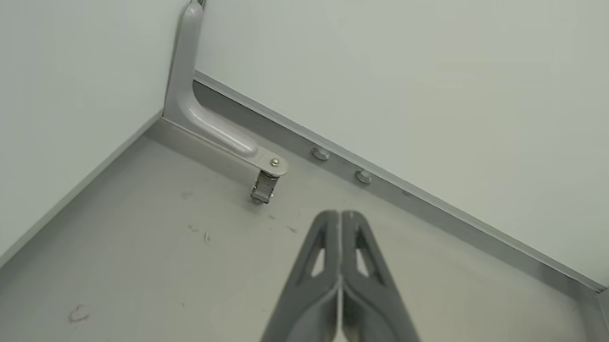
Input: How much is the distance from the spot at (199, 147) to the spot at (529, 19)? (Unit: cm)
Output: 54.5 cm
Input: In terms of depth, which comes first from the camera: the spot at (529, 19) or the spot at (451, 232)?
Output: the spot at (529, 19)
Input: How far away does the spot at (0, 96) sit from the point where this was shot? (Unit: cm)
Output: 31.5 cm
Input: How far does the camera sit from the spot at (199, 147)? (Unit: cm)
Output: 73.2 cm
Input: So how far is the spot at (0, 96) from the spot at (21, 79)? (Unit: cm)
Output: 2.1 cm
